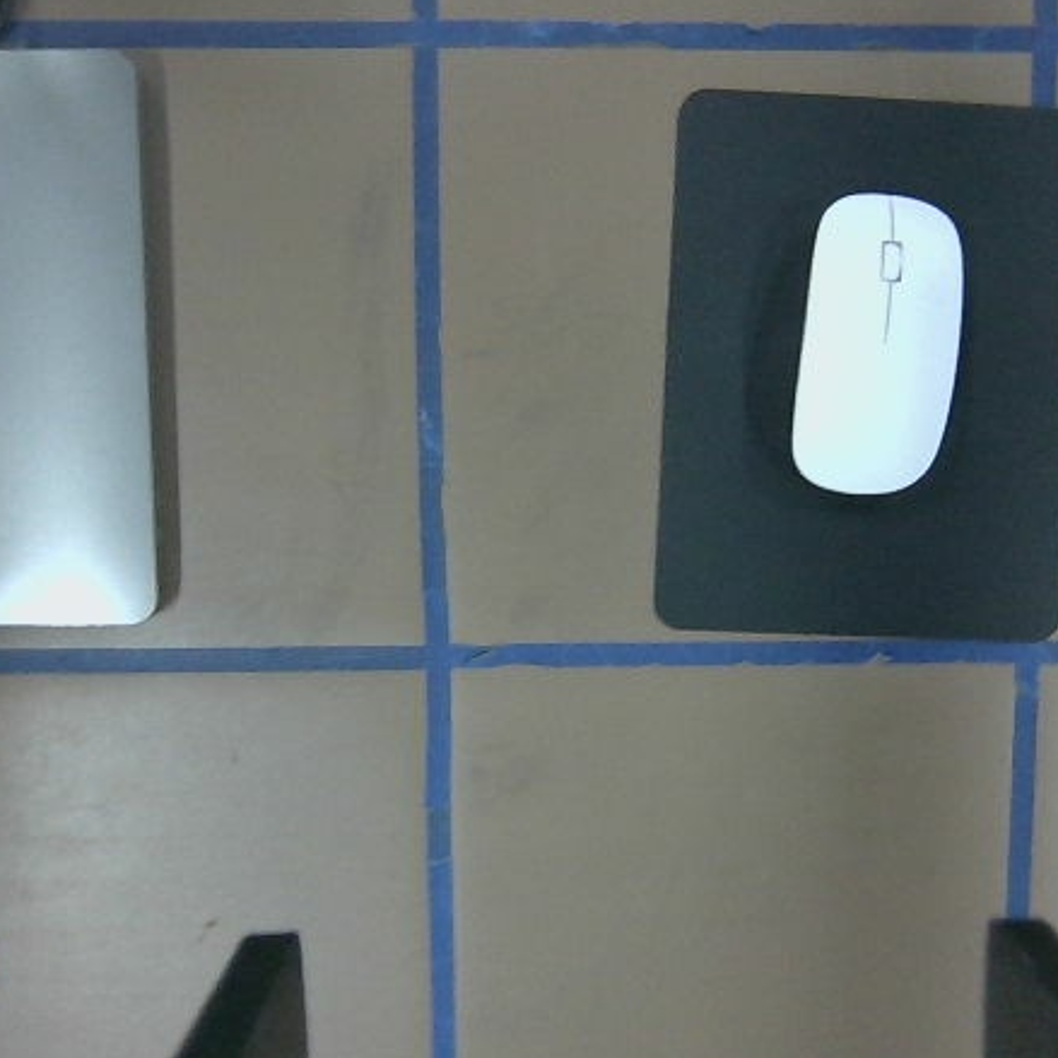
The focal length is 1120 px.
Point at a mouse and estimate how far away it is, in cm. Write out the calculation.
Location: (883, 283)
Opposite edges: (863, 496), (897, 196)
Apparent size = √((897 - 863)² + (496 - 196)²) = 302 px
Actual size ≈ 11.3 cm
Depth = focal length · actual size / apparent size = 1120 · 11.3 / 302 = 41.9 cm
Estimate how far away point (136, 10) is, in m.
0.415
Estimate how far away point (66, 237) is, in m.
0.420
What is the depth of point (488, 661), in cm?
44.5
